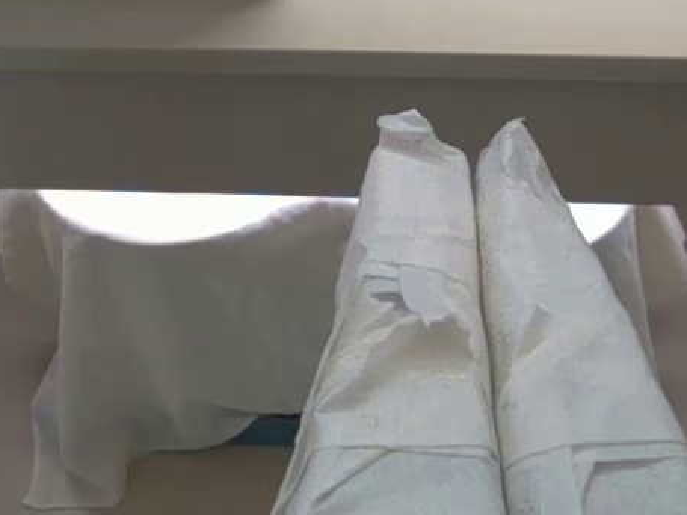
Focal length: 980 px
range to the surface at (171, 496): 87 cm
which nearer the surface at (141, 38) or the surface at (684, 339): the surface at (141, 38)
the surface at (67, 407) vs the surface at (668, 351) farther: the surface at (668, 351)
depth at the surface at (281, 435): 89 cm
